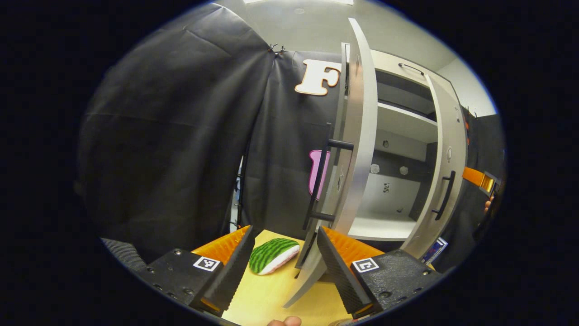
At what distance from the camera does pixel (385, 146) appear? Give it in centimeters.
54.7 cm
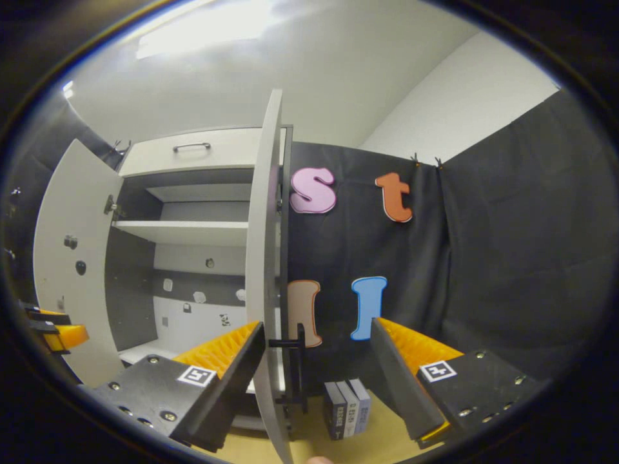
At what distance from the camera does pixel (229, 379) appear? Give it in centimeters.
7.0 cm
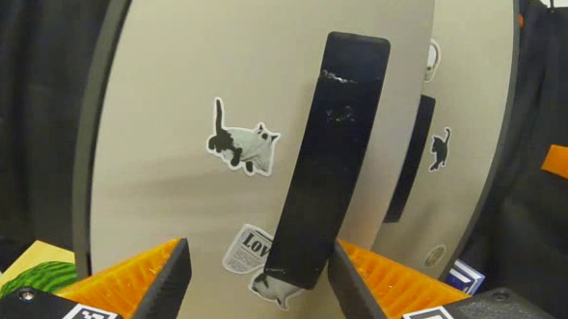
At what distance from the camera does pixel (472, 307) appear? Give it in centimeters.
7.3 cm
